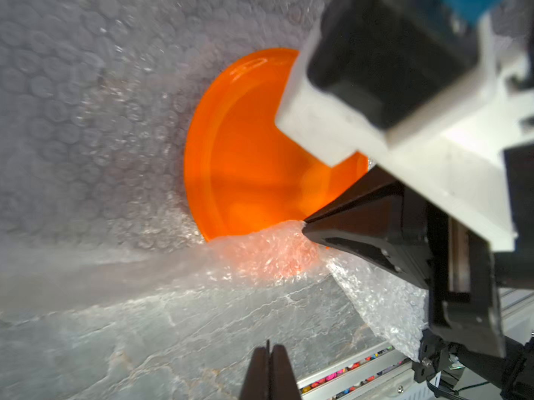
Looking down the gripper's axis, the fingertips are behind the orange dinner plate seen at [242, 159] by 118 millimeters.
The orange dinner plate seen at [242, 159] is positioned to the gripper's left.
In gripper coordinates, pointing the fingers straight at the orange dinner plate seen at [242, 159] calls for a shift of 13 millimeters left and 41 millimeters up.
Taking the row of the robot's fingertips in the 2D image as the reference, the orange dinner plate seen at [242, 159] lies above it.
